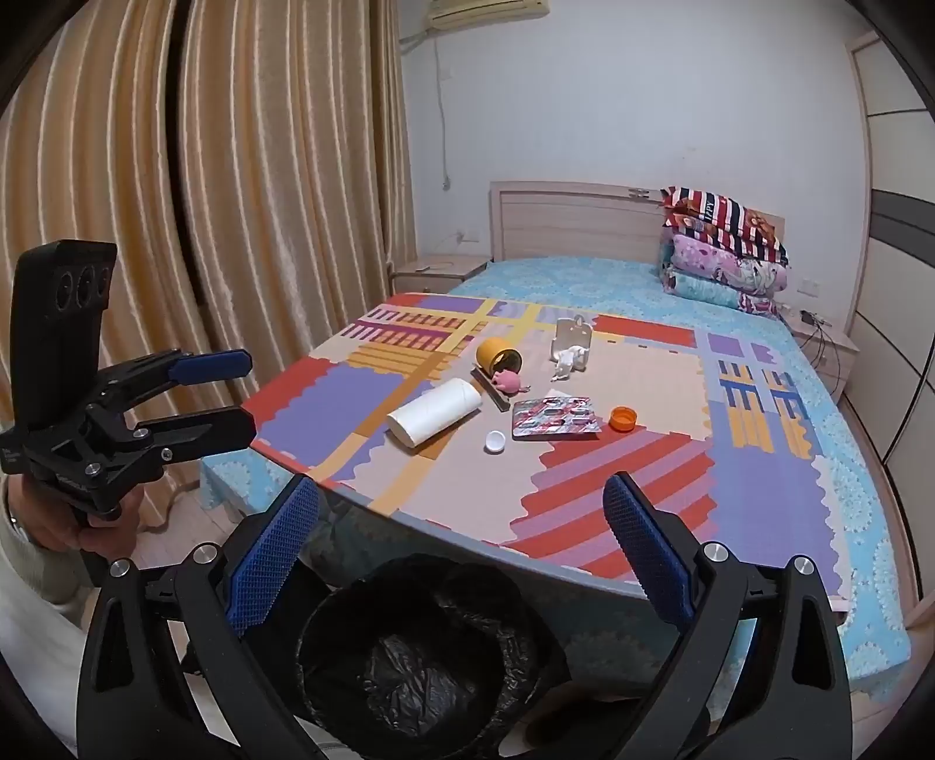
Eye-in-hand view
I need the 3D location of the pink toy in the camera's coordinate frame (x right, y down, z forward). What is it in inches?
=> [1.9, 0.1, 17.1]
Tell me the x, y and z of the red-and-silver blister pack as seen from the camera, in inches, with x right, y down, z forward.
=> [3.8, 1.6, 15.0]
